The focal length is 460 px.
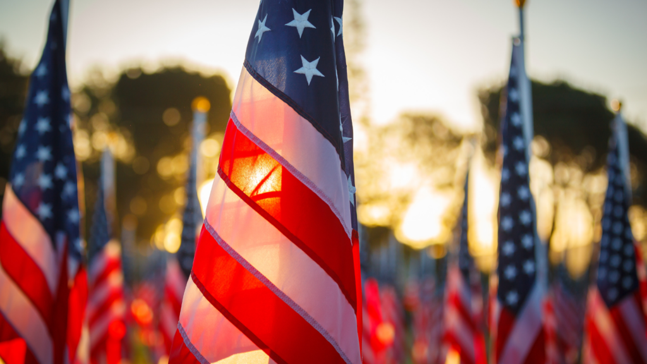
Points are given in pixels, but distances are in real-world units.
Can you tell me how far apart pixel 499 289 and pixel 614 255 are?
8.45 feet

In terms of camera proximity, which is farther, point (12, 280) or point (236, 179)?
point (12, 280)

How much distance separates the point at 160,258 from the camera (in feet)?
72.7

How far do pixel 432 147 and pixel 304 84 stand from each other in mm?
28314

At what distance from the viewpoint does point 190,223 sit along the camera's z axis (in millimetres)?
7441

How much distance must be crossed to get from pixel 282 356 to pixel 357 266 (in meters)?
0.65

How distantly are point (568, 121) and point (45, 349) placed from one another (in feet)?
102

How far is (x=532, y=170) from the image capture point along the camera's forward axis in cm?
540

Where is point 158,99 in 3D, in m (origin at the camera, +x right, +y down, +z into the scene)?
(-11.91, -5.94, 33.25)

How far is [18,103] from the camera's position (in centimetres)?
2031

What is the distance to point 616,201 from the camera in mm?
6559

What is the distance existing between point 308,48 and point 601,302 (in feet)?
19.6

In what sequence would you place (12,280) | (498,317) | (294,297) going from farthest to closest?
(498,317) > (12,280) > (294,297)

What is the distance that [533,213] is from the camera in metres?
5.09

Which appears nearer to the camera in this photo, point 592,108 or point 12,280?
point 12,280

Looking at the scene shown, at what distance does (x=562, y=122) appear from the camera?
28906 millimetres

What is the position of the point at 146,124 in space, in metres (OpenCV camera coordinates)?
(-13.64, -4.42, 35.62)

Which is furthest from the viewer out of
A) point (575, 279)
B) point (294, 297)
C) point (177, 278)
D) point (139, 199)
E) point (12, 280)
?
point (139, 199)

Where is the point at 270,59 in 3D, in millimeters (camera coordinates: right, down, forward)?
(-253, -590, 2215)

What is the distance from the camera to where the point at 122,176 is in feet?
114

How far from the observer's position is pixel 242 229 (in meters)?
2.11

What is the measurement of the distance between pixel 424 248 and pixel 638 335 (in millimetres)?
20547

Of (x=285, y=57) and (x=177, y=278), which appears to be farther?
(x=177, y=278)
